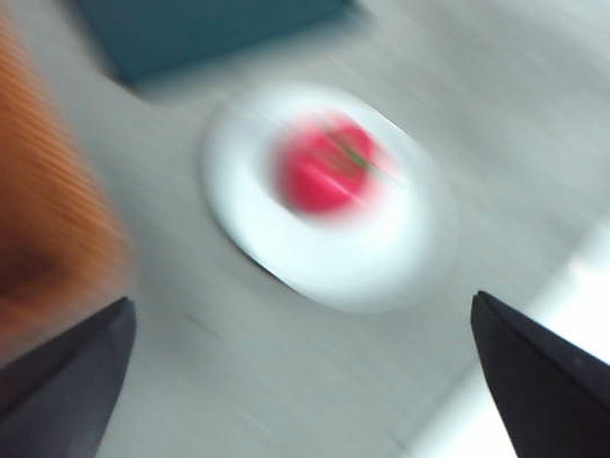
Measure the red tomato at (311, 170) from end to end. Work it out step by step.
Physical size ≈ 7.4 cm
Edges: (278, 179), (373, 155)
Size in the image = √((373 − 278)² + (179 − 155)²) = 98 px
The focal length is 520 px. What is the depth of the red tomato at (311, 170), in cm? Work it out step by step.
Depth = focal length × physical size ÷ size in the image = 520 × 7.4 ÷ 98 = 39.3 cm
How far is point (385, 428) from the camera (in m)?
0.352
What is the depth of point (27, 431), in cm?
8.3
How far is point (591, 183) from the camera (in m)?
0.546
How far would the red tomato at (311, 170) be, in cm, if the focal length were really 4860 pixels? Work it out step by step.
Depth = focal length × physical size ÷ size in the image = 4860 × 7.4 ÷ 98 = 367.0 cm
